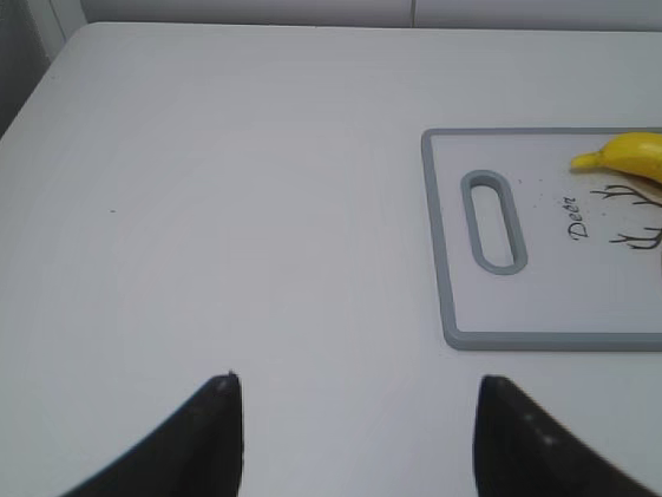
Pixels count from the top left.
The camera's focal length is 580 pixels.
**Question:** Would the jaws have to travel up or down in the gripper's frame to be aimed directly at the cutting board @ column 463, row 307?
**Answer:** down

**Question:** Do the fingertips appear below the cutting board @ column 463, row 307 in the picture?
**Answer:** yes

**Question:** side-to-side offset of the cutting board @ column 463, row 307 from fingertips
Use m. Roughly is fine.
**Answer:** right by 0.08 metres

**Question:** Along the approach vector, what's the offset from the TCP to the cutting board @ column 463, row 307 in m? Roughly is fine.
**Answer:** 0.27 metres

